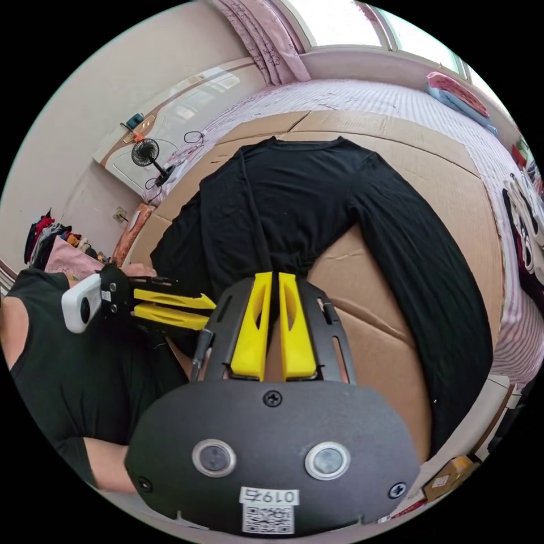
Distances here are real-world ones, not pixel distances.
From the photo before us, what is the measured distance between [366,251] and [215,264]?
0.336m

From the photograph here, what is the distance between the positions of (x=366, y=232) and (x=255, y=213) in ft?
0.856

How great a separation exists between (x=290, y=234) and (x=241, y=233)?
128 mm

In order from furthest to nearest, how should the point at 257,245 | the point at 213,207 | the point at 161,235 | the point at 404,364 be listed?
the point at 161,235, the point at 213,207, the point at 257,245, the point at 404,364

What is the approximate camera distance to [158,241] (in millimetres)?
601

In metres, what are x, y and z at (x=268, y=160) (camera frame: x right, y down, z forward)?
(-0.017, -0.413, 0.482)

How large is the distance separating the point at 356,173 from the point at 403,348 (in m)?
0.409

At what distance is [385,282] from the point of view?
0.765 feet

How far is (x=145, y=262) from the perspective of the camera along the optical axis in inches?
23.55

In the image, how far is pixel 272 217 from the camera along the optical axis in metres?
0.367

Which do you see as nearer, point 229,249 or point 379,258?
point 379,258

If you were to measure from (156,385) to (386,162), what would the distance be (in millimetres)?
900

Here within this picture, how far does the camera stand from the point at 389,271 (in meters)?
0.230

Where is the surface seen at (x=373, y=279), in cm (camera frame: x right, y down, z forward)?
(17.4, 0.5, 24.4)

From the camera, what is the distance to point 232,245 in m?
0.375

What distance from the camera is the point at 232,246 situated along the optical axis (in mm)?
375

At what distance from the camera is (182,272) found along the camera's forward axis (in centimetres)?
43.4

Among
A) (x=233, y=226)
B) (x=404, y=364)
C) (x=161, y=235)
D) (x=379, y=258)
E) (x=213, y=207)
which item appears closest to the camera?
(x=404, y=364)

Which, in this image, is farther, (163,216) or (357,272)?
(163,216)

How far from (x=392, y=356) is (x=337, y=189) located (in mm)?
364

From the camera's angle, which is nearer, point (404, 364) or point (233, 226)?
point (404, 364)

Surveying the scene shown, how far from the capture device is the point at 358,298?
0.243 m

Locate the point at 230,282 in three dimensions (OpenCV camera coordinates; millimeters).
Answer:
(-91, 13, 338)
